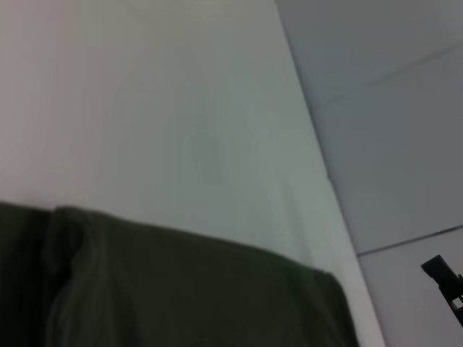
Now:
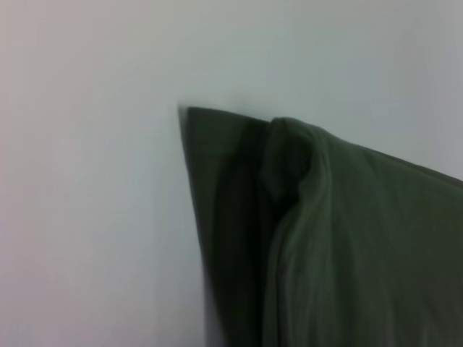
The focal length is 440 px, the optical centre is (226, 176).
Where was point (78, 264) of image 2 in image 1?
out of view
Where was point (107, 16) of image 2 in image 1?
out of view
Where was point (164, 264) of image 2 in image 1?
out of view
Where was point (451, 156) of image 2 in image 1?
[243, 233]
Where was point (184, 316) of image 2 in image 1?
out of view
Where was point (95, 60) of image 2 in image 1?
out of view
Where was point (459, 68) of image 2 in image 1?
[244, 162]
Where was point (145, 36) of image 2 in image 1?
out of view
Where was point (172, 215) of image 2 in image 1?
out of view
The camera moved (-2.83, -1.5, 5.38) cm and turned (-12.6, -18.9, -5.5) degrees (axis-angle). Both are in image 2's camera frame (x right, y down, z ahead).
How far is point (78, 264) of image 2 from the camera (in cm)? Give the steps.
Match in image 1: out of view, so can't triangulate
Depth by eye ≈ 14.7 cm
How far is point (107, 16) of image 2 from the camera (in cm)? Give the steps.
Match in image 1: out of view, so can't triangulate
Depth by eye ≈ 16.9 cm
